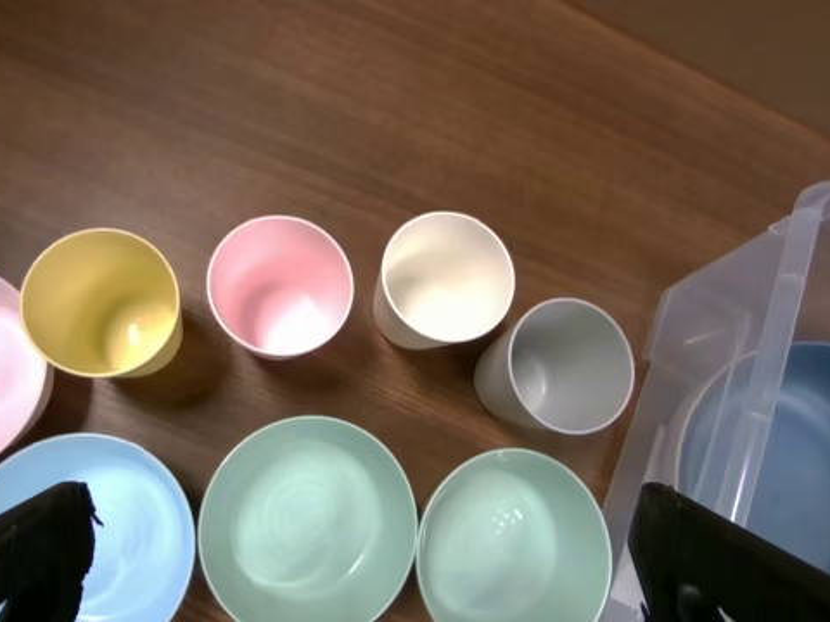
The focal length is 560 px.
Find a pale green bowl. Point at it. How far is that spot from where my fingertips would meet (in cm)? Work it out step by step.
Where the fingertips would meet: at (360, 511), depth ≈ 9.5 cm
Pale green bowl: at (308, 517), depth ≈ 34.9 cm
Forward = object depth - fingertip depth = 34.9 - 9.5 = 25.4 cm
Right of the fingertips ≈ -3.5 cm
Down from the fingertips ≈ 9.3 cm
Distance = sqrt(forward^2 + right^2 + down^2) = sqrt(25.4^2 + (-3.5)^2 + 9.3^2) = 27.3 cm
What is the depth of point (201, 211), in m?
0.39
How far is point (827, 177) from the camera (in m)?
0.48
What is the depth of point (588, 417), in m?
0.32
